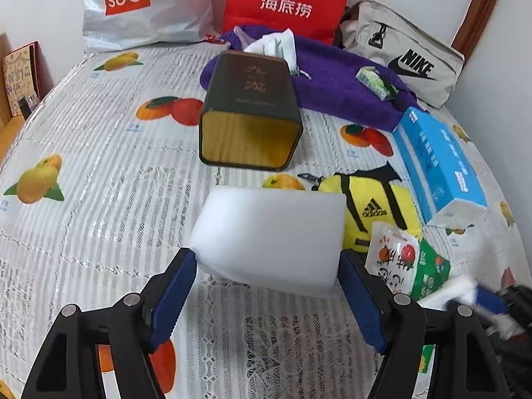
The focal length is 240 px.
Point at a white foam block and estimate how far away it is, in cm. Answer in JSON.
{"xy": [280, 239], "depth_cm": 11.4}
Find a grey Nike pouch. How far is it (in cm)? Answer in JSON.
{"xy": [373, 31], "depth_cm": 38.8}
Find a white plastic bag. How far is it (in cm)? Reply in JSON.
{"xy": [166, 0], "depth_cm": 25.1}
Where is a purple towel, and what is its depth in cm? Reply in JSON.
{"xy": [333, 90], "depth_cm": 27.2}
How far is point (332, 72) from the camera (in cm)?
38.4
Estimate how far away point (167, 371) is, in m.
0.107
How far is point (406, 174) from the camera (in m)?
0.268
